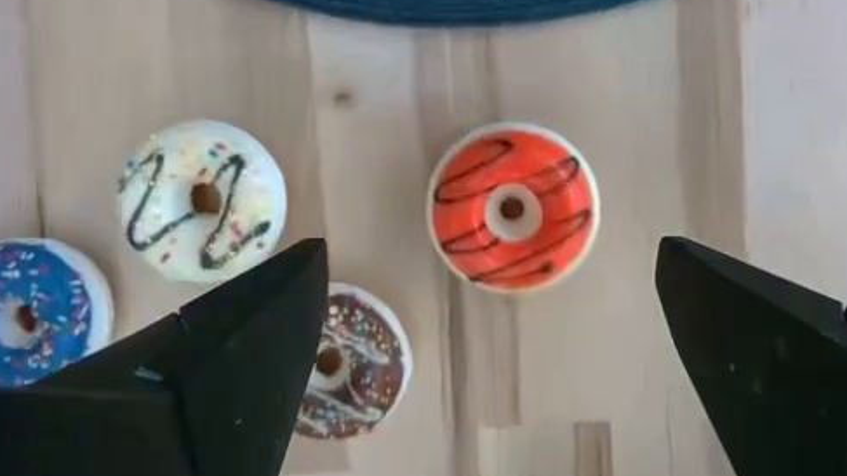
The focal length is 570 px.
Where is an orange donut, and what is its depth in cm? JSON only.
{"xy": [512, 207], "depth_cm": 15.9}
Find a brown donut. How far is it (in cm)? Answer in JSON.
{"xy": [353, 358], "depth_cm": 16.6}
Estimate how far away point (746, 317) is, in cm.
8.5
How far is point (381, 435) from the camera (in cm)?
18.6
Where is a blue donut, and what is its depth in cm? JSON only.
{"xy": [26, 310], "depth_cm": 17.1}
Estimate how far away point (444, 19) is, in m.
0.170
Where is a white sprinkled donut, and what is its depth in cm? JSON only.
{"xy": [199, 198], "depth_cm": 17.0}
